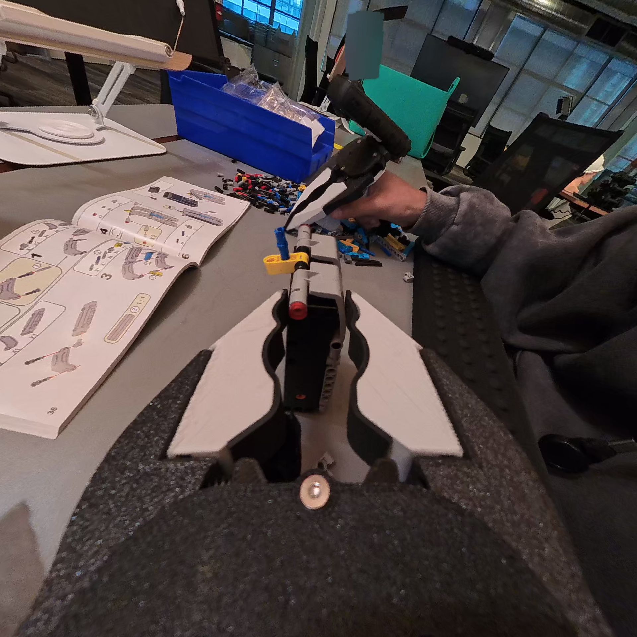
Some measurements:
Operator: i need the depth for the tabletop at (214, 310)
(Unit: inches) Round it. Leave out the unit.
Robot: 10
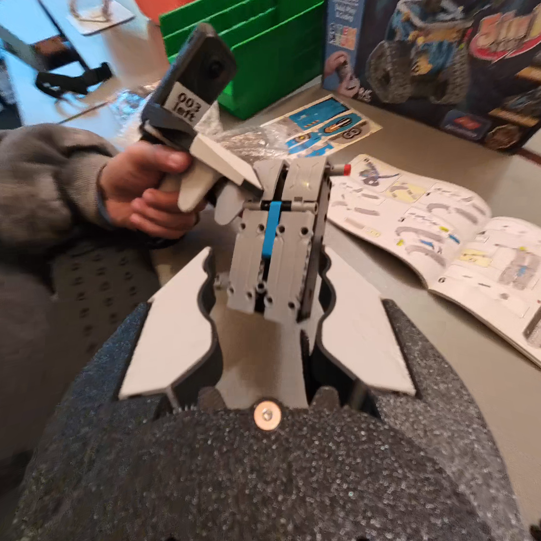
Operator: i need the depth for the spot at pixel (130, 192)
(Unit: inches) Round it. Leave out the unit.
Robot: 9
